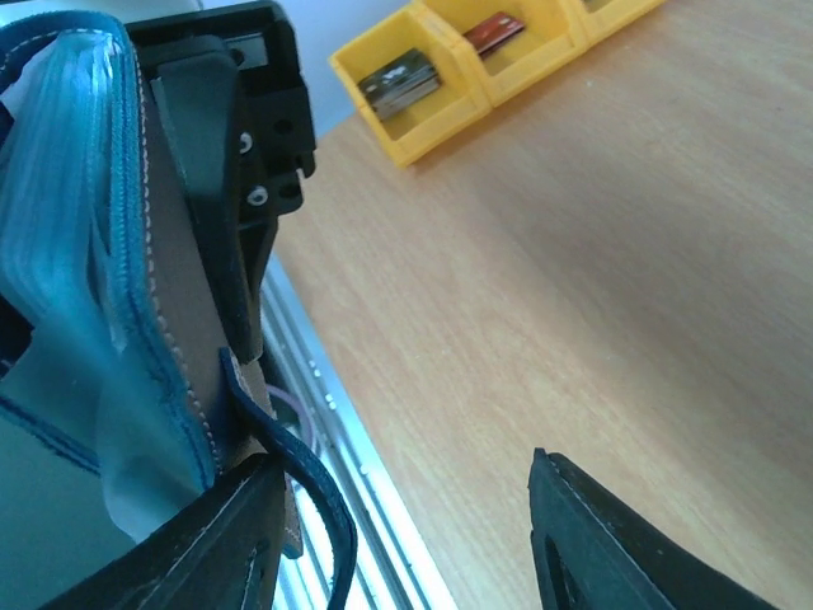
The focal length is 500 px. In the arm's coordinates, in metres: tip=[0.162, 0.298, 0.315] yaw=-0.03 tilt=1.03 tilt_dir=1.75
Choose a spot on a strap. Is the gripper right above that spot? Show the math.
Strap: pixel (300, 463)
Spot straight below the gripper: (553, 569)
Gap right in the image ~ -0.016 m
Gap up in the image ~ 0.001 m
Image right, in the arm's axes = (cos(yaw), sin(yaw)) = (cos(-0.03), sin(-0.03)) = (1.000, -0.030)
Image up, in the arm's axes = (-sin(yaw), cos(yaw)) = (0.030, 1.000)
Move = gap right * image right + gap up * image up = -0.016 * (1.000, -0.030) + 0.001 * (0.030, 1.000) = (-0.016, 0.001) m
Target = tip + move = (0.162, 0.298) + (-0.016, 0.001) = (0.146, 0.299) m
Length of the move = sqrt((-0.016)**2 + 0.001**2) = 0.016 m
Lined up (within 0.02 m)? 0.016 < 0.02, so yes
